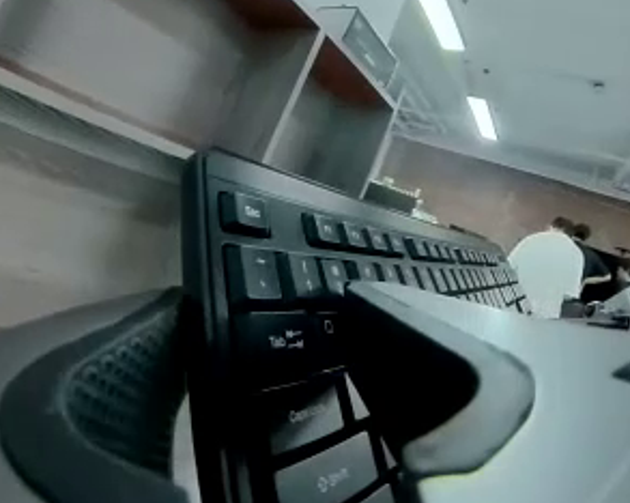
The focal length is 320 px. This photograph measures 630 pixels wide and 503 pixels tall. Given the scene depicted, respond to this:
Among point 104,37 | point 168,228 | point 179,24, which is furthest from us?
point 168,228

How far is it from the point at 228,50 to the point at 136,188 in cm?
24.0

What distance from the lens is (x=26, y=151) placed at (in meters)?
0.266

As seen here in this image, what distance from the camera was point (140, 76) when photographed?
320 millimetres

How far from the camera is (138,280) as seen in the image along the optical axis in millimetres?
470

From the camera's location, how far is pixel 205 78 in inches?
15.21

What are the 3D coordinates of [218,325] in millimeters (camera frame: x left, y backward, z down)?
(29, -103, 24)

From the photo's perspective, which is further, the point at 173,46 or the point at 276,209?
the point at 173,46

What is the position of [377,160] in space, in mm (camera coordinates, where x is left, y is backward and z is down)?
(-115, -572, -159)

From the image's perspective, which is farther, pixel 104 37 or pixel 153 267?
pixel 153 267

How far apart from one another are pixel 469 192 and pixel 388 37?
15.846ft

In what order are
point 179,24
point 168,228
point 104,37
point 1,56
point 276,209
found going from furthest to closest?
1. point 168,228
2. point 179,24
3. point 104,37
4. point 1,56
5. point 276,209

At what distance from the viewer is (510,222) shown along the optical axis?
464.6cm

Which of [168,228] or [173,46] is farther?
[168,228]

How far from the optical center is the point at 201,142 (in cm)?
43.5

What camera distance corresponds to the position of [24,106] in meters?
0.231

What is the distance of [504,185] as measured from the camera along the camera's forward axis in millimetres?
4697

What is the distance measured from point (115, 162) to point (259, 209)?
1.105ft

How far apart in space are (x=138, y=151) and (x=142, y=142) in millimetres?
129

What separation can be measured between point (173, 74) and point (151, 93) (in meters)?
0.040

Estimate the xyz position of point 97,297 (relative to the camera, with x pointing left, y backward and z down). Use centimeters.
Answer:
(30.9, -43.0, 8.6)

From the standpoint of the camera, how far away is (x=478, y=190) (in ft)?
16.004

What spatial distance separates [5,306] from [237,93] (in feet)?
1.433
